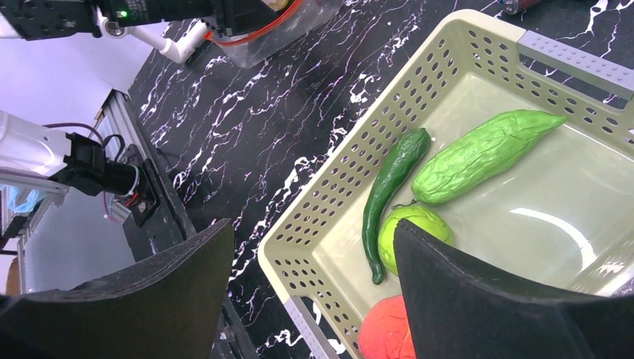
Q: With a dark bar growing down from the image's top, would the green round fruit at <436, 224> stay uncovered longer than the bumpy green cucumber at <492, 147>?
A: yes
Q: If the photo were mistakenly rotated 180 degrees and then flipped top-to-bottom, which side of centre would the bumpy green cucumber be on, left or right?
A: left
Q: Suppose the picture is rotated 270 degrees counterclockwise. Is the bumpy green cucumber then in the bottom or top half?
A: bottom
